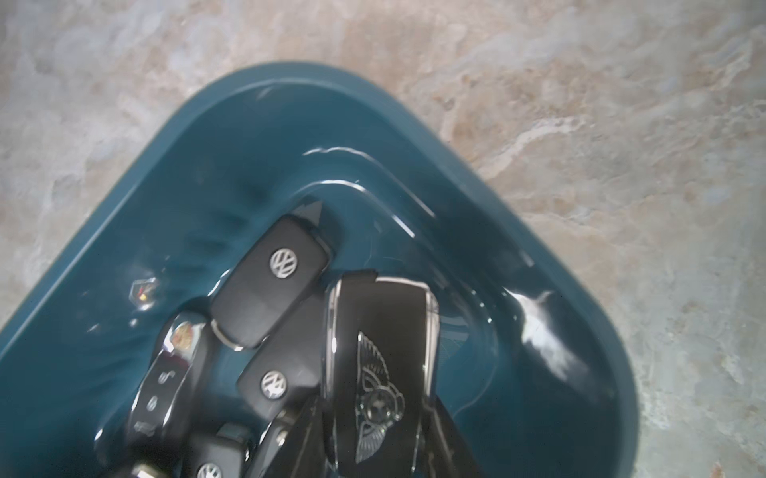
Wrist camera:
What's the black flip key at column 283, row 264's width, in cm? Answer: 3.2
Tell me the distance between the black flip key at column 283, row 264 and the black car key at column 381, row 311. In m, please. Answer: 0.064
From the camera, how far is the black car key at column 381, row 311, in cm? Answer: 8.6
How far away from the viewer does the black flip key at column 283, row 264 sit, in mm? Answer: 129
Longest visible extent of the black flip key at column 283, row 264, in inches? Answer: 2.6
